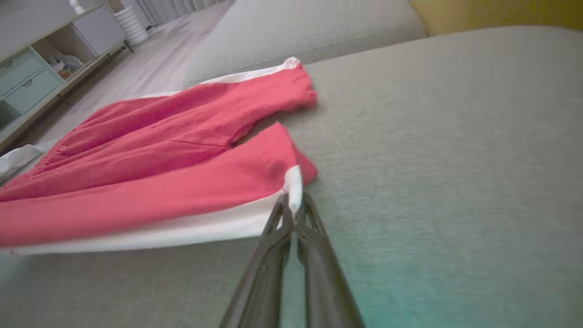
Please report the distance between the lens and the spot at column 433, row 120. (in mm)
181 mm
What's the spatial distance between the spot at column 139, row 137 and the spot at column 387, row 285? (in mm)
249 mm
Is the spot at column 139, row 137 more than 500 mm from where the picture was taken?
No
